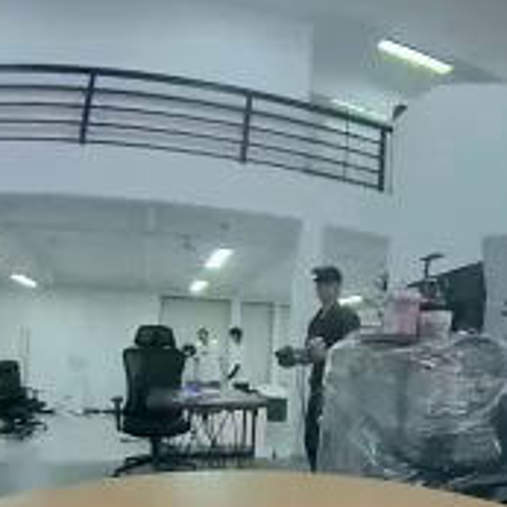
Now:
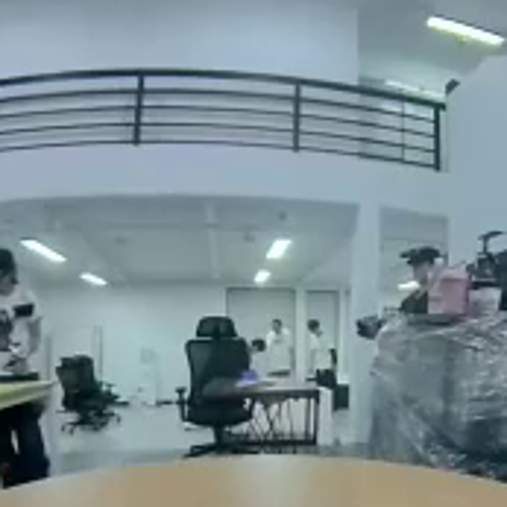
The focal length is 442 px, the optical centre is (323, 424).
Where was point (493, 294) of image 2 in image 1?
[445, 316]
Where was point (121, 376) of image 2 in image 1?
[48, 383]
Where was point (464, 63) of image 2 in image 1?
[412, 88]
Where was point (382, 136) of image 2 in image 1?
[328, 153]
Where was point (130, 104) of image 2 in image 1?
[79, 102]
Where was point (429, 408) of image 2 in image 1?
[384, 424]
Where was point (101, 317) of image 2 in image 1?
[29, 321]
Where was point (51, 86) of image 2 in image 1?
[0, 77]
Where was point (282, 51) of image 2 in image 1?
[236, 62]
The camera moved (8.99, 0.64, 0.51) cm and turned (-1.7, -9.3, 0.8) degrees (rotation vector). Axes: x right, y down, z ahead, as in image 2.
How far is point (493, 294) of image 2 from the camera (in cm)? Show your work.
Match in image 1: (445, 316)
Lens distortion: too large to triangulate
Depth by eye ≈ 140.0 cm
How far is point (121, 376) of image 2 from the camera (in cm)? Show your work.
Match in image 1: (48, 383)
Lens distortion: too large to triangulate
Depth by eye ≈ 685.2 cm
